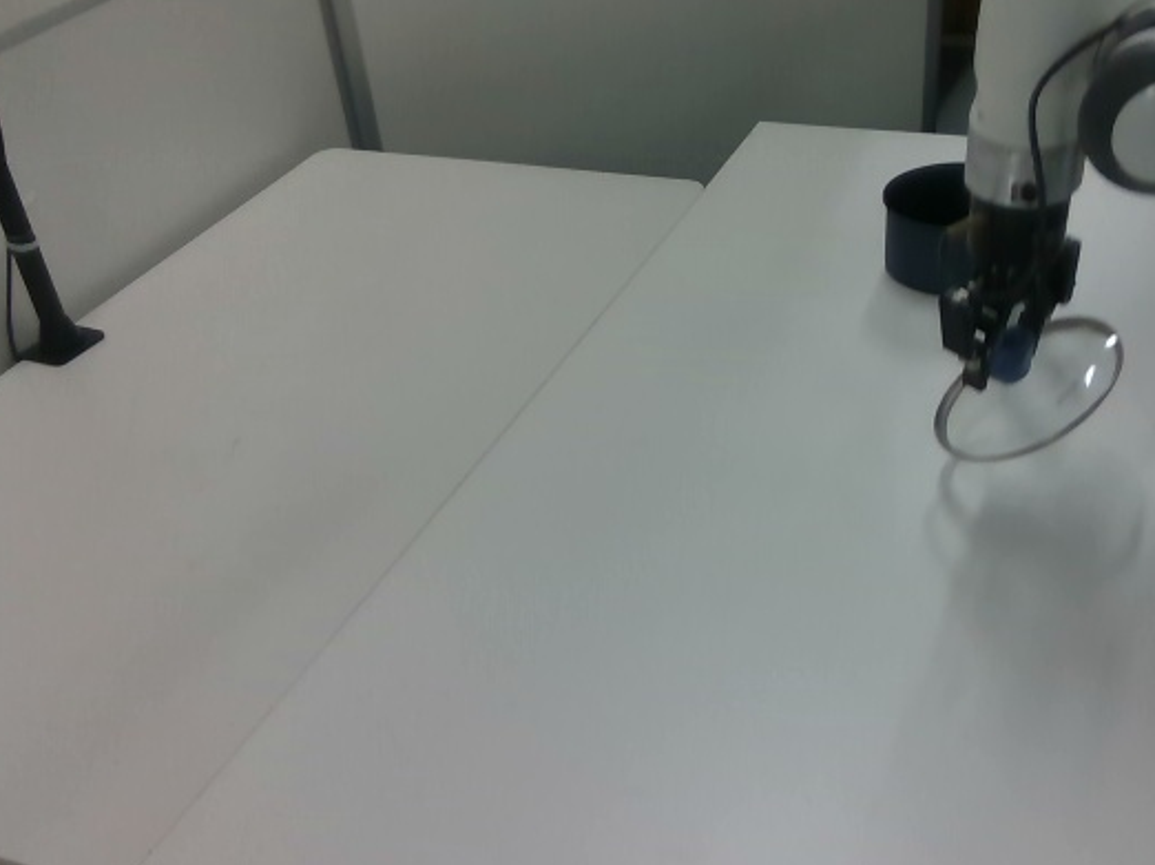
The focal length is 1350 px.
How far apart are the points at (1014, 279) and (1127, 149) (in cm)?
21.2
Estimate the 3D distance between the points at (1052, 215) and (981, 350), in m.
0.13
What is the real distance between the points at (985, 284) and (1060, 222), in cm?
7.2
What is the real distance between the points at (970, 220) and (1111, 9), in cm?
18.8
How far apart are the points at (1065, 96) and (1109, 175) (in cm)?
8.2
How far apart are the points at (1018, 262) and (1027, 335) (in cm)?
12.1
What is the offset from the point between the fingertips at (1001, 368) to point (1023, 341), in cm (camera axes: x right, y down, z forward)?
2.0, -2.3, 0.5
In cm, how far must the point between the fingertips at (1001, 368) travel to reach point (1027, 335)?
3.5
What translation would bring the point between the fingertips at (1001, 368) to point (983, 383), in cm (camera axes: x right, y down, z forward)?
-2.1, 1.5, -2.6
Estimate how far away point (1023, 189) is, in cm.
98.2
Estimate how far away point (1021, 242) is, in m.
1.02
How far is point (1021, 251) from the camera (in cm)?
102.6
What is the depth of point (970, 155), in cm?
100.3
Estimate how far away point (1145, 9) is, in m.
0.90
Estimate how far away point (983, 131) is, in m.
0.98
